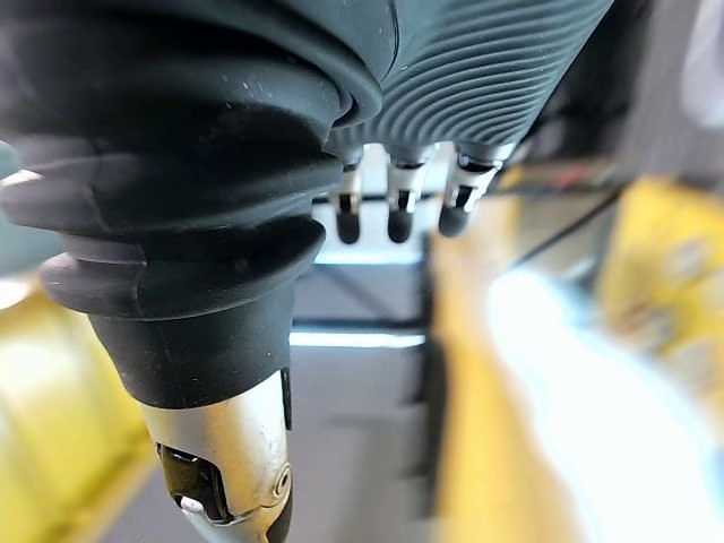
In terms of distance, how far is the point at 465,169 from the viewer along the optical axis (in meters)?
0.144

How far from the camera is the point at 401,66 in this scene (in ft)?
0.241

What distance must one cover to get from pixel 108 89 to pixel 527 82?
0.292ft

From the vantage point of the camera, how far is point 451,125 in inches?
3.88

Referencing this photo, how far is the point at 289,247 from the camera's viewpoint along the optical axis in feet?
0.210

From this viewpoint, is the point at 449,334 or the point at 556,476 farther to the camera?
the point at 449,334

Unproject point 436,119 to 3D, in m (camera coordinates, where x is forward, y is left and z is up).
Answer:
(0.095, -0.023, 0.046)

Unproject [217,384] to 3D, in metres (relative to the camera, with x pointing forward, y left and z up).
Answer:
(0.069, 0.027, -0.020)

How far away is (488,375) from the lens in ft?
1.062

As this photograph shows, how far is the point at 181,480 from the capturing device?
0.249 feet

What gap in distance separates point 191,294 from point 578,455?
0.336 metres

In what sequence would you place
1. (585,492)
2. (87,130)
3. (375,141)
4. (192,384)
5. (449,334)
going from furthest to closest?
(449,334) → (585,492) → (375,141) → (192,384) → (87,130)

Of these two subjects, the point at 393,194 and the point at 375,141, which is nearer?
the point at 375,141

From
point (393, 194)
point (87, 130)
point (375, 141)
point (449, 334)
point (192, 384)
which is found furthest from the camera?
point (449, 334)

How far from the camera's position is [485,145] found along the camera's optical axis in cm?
11.4

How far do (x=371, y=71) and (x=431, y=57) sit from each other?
0.019 m

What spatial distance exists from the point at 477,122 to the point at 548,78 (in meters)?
0.019

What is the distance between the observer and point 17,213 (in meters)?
0.051

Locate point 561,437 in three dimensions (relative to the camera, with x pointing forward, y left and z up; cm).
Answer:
(28.5, -17.2, -12.6)

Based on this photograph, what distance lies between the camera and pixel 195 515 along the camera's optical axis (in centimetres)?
8.0

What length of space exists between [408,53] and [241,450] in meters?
0.091

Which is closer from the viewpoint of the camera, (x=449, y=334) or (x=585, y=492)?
(x=585, y=492)

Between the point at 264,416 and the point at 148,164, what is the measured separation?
0.184 ft
